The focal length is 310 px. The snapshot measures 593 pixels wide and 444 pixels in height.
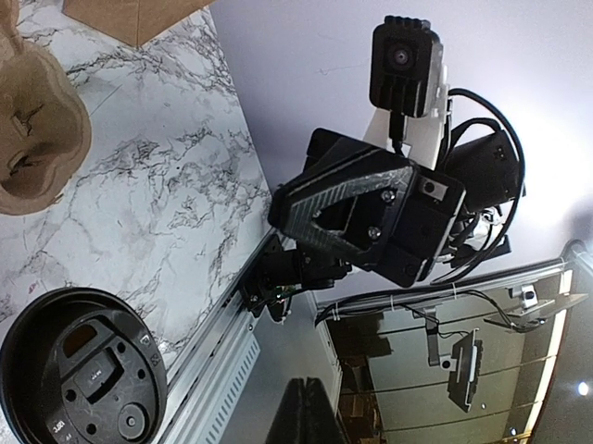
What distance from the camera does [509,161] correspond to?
0.624 ft

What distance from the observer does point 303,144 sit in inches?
26.14

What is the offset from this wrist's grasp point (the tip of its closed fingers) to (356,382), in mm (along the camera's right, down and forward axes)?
(574, 1595, 2936)

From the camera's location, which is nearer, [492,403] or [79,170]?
[79,170]

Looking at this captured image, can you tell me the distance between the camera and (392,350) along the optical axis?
2.767 metres

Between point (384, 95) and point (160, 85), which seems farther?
point (160, 85)

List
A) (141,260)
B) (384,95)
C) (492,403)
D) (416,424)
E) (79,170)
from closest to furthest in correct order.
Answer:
1. (384,95)
2. (79,170)
3. (141,260)
4. (492,403)
5. (416,424)

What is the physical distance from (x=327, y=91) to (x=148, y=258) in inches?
19.55

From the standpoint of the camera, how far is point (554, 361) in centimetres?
252.8

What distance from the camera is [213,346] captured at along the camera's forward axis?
1.205 ft

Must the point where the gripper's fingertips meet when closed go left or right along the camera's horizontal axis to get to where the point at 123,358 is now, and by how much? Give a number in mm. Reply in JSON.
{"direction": "left", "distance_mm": 80}

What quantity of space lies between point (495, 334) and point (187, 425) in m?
3.112

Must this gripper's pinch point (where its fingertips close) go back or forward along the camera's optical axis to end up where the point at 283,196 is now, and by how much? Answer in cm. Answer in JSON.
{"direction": "forward", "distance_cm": 2.5}

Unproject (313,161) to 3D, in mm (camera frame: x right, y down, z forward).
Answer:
(7, -41, 191)

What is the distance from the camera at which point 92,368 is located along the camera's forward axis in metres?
0.097

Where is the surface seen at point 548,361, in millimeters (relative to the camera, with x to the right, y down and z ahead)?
(2778, 1502, 2545)

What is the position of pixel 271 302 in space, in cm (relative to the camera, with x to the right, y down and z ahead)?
(-5.3, 13.2, 53.9)

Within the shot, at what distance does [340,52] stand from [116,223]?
54.4cm

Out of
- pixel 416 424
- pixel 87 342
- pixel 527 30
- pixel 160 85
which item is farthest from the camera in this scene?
pixel 416 424

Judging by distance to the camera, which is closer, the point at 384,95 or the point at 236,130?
the point at 384,95

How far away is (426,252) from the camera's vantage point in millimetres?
165

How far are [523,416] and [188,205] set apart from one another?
468.3 cm

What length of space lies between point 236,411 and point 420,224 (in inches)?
14.07

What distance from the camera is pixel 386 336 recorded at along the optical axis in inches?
106.97

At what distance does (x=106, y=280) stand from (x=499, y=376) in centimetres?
373.5

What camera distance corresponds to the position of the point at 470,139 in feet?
1.928

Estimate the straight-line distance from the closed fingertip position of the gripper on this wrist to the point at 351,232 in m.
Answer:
0.092
